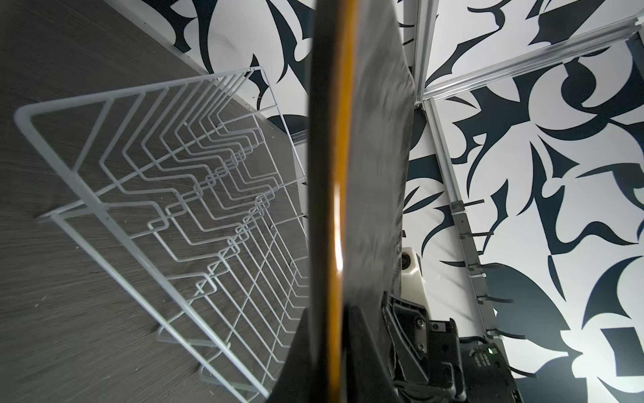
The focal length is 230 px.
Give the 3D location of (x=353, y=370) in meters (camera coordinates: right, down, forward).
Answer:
(0.007, 0.047, 0.063)

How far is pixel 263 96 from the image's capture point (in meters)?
0.559

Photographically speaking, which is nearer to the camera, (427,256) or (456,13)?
(456,13)

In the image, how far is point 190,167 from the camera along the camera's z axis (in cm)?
32.6

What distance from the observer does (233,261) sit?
37.6 centimetres

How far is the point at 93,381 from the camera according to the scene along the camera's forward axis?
196mm

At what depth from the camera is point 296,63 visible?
0.488 m

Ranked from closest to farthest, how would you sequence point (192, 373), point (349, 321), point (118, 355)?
1. point (349, 321)
2. point (118, 355)
3. point (192, 373)

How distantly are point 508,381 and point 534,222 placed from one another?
1.620 feet

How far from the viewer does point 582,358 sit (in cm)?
52.4

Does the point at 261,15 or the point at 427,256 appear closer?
the point at 261,15

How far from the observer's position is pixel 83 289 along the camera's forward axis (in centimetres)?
20.2

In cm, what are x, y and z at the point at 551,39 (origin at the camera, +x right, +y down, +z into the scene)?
(55.5, -35.8, 56.4)

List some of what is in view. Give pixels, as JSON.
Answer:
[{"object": "rack", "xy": [174, 195]}]

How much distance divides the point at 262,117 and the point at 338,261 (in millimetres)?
623

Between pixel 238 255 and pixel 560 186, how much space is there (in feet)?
2.536

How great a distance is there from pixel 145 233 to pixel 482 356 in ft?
1.309

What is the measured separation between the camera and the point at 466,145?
64.6 cm
